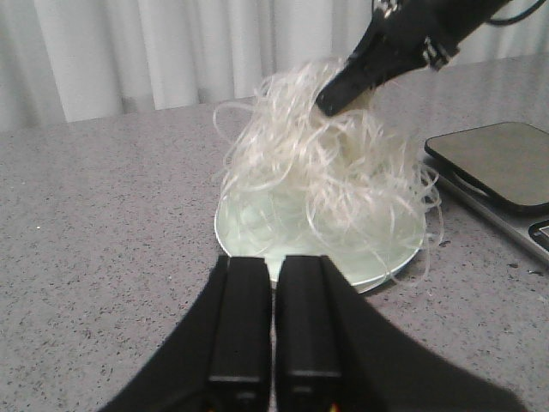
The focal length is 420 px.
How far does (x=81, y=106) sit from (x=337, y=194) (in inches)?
19.33

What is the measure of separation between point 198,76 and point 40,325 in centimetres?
48.3

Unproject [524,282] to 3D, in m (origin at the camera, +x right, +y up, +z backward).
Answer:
(0.189, -0.073, -0.321)

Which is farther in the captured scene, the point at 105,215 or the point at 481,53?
the point at 481,53

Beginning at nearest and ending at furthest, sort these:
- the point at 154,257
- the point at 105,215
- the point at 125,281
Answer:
the point at 125,281, the point at 154,257, the point at 105,215

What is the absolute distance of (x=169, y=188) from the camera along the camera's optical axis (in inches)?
18.24

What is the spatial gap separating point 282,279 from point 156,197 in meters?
0.366

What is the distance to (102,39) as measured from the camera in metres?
0.615

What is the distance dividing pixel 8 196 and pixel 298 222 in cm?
34.2

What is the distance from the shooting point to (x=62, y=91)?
0.616m

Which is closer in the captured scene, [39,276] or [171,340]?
[171,340]

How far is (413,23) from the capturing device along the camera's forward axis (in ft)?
0.901

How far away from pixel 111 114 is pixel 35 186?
0.214m

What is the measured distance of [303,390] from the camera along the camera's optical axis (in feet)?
0.249

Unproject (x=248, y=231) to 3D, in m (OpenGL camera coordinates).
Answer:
(-0.022, -0.036, -0.343)

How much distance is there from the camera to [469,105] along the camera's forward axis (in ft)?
2.069

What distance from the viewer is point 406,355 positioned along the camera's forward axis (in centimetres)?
7.1

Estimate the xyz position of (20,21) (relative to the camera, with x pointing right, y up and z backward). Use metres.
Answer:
(-0.355, 0.231, -0.590)

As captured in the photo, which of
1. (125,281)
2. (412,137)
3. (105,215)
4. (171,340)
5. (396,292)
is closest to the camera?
(171,340)

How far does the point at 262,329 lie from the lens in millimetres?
84

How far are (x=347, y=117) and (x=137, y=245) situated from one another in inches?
8.55

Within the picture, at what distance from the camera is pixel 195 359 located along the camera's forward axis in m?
0.072

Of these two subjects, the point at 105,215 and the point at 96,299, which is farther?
the point at 105,215
